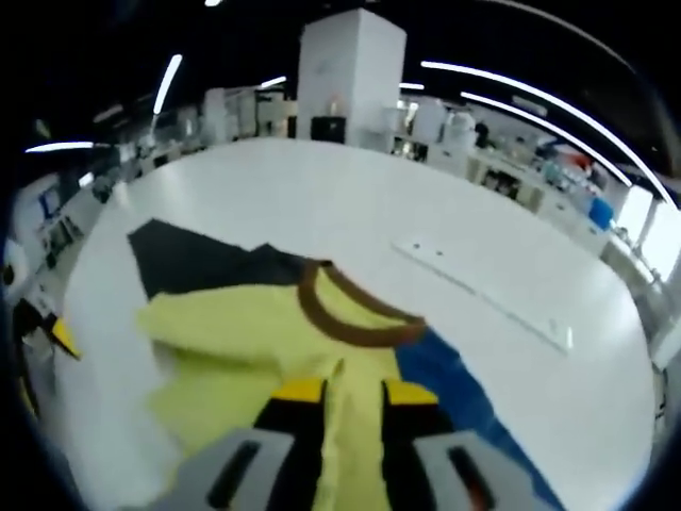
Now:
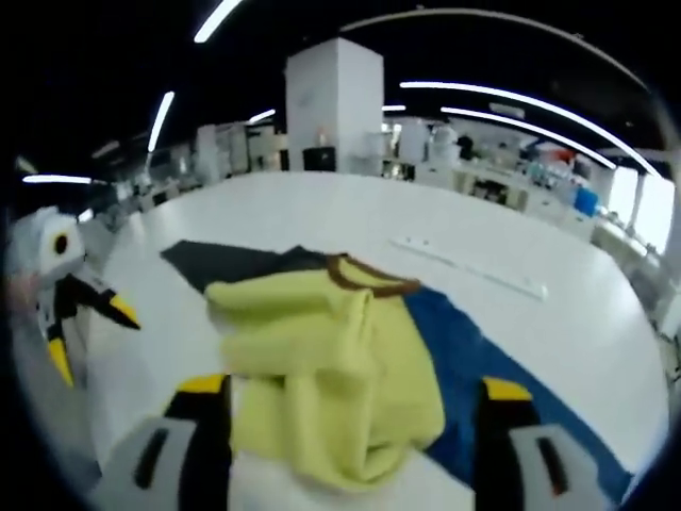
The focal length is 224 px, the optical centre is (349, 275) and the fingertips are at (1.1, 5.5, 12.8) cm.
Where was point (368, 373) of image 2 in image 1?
[327, 478]
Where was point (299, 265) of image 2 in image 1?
[264, 276]
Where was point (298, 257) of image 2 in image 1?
[266, 261]
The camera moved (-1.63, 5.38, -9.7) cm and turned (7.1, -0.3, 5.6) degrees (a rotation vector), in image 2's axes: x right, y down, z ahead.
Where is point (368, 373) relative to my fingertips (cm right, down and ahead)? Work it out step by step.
In image 1: (327, 478)
Lens distortion: too large to triangulate
Estimated depth: about 17.6 cm
Right of the camera: about 1.6 cm
Down from the camera: about 8.3 cm
From the fingertips = (right, down, depth) - fingertips = (1.6, 8.3, 17.6) - (1.1, 5.5, 12.8) = (0.5, 2.8, 4.8) cm
Between the fingers? no
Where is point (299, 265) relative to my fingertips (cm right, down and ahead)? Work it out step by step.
In image 1: (264, 276)
Lens distortion: small
With the camera's turn undone = (264, 276) rotated by (-7.1, 0.3, -5.6) degrees = (266, 312)
Disparity in y = 312 - 265 = 47 px
Pixels from centre = 312 - 275 = 37 px
Depth = (focal length * move down - pixels from centre * move ahead) / disparity = (224 * 5.38 - 37 * (-9.7)) / 47 = (1205.12 - (-358.9)) / 47 = 1564.02 / 47 = 33.3 cm
Right of the camera = (x - centre x) * depth / focal length = (299 - 349) * 33.3 / 224 = -7.4 cm
Down from the camera = (y - centre y) * depth / focal length = (265 - 275) * 33.3 / 224 = -1.5 cm
From the fingertips = (right, down, depth) - fingertips = (-7.4, -1.5, 33.3) - (1.1, 5.5, 12.8) = (-8.5, -7.0, 20.5) cm
Between the fingers? no
